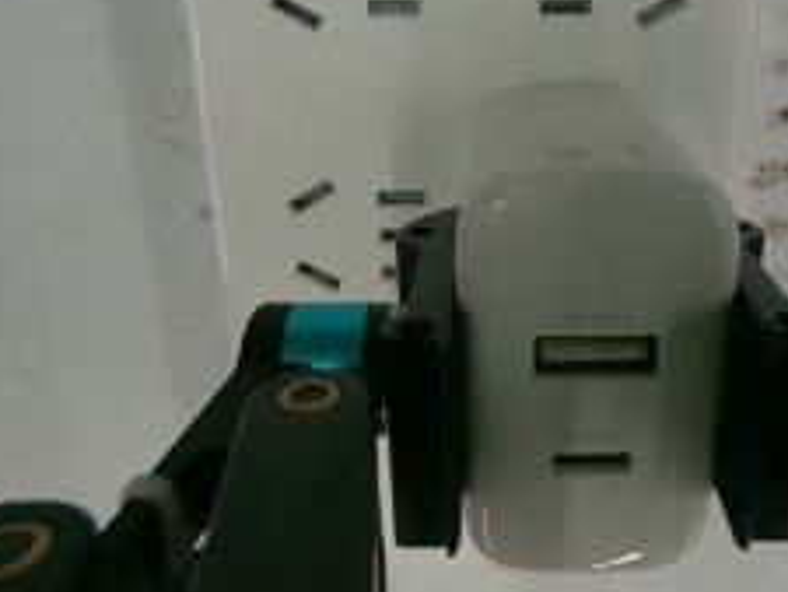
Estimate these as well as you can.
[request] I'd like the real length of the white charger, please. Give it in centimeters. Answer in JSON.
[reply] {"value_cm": 6.8}
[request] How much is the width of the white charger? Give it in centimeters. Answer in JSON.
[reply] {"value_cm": 2.8}
